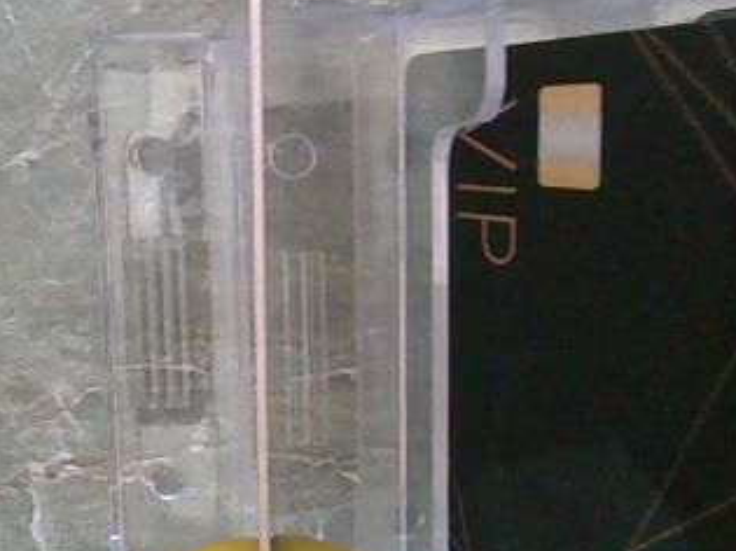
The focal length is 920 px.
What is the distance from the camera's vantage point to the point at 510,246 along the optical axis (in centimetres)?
10.9

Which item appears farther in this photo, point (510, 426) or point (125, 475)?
point (125, 475)

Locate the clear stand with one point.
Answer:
(164, 314)

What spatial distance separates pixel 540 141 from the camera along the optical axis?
104 millimetres

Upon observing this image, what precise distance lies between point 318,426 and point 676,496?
8.5cm

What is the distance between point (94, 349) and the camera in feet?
0.55

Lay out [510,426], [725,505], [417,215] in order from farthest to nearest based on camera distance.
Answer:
[417,215] > [510,426] > [725,505]

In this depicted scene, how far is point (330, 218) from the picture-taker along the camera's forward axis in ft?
0.54

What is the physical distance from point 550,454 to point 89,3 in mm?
110

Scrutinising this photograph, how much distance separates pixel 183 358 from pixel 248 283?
0.02 meters

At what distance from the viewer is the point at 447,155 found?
11.5 centimetres

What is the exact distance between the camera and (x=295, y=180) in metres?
0.16

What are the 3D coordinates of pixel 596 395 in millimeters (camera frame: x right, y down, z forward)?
(24, 13, 101)

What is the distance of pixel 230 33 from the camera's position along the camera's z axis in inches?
6.32

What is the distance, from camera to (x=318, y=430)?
17.0cm

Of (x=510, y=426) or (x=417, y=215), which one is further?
(x=417, y=215)

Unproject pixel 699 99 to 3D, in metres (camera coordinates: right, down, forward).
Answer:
(0.030, -0.016, 0.087)

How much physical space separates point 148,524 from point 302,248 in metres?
0.06
